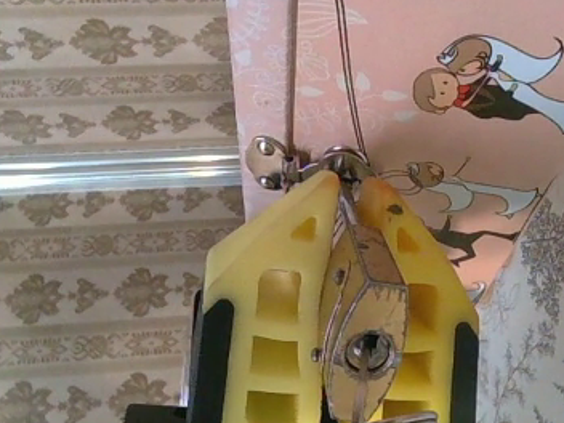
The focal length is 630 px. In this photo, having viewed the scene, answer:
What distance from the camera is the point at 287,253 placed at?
0.13 meters

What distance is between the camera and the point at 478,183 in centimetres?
17.0

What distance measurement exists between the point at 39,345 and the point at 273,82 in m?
0.74

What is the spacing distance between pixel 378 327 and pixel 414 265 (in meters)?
0.03

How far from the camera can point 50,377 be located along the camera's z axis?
77.9 cm

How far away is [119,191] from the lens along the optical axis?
35.80 inches

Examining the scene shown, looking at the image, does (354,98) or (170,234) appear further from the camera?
(170,234)

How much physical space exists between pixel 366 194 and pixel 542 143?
0.177 ft

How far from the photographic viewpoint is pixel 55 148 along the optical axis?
34.93 inches

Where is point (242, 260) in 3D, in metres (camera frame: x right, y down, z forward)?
(-0.008, 0.010, 0.129)

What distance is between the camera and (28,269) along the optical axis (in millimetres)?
849

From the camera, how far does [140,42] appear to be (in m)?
0.73

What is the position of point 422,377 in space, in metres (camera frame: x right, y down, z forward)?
(0.030, 0.036, 0.131)

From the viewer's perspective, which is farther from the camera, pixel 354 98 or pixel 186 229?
pixel 186 229

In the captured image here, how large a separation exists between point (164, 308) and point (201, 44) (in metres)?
0.33

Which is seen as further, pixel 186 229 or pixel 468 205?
pixel 186 229

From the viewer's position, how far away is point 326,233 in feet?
0.43

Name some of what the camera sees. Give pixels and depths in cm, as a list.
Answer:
- padlock (366, 311): 10.7 cm
- key (354, 415): 11.2 cm
